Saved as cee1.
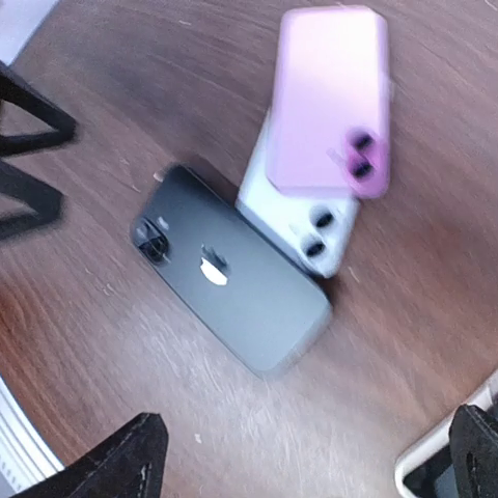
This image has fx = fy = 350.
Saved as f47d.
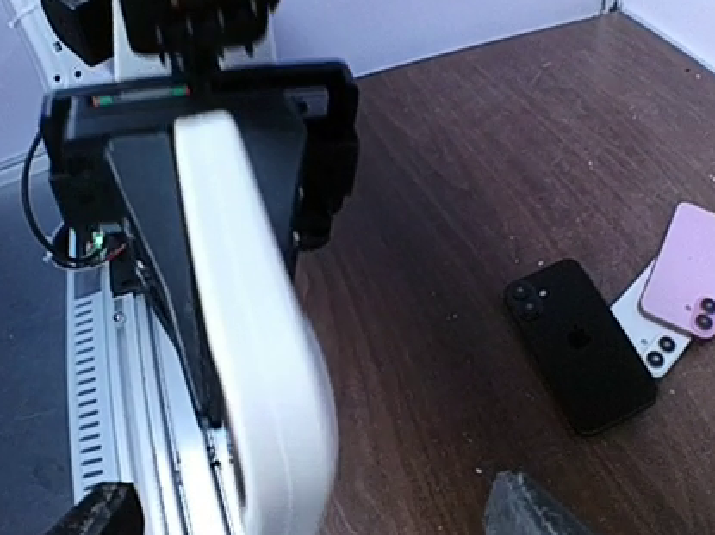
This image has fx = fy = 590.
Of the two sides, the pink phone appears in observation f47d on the right.
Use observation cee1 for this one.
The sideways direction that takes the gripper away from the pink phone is left.
